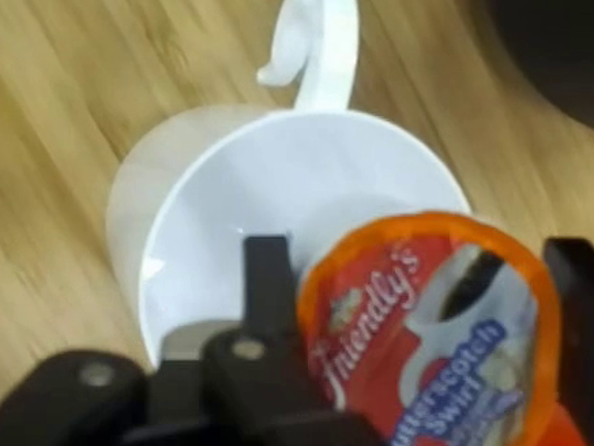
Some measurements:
> More than 32 centimeters between the camera and the cup at pixel (421, 352)?
(1) No
(2) Yes
1
> What distance separates the point at (342, 96) from the point at (439, 117)?
(1) 18.3 centimeters
(2) 9.6 centimeters
(3) 35.0 centimeters
2
> Between the mug at pixel (270, 187) and the point at (228, 29), what's the distance?
(1) 9.0 centimeters
(2) 14.5 centimeters
1
> Estimate, in the real 3D scene, the distance from the point at (23, 45) to the cup at pixel (421, 352).
(1) 6.7 centimeters
(2) 3.1 centimeters
(3) 1.4 centimeters
(4) 14.7 centimeters
4
> Which of the mug at pixel (270, 187) or the point at (439, 117) is the shorter distance from the camera?
(1) the mug at pixel (270, 187)
(2) the point at (439, 117)
1
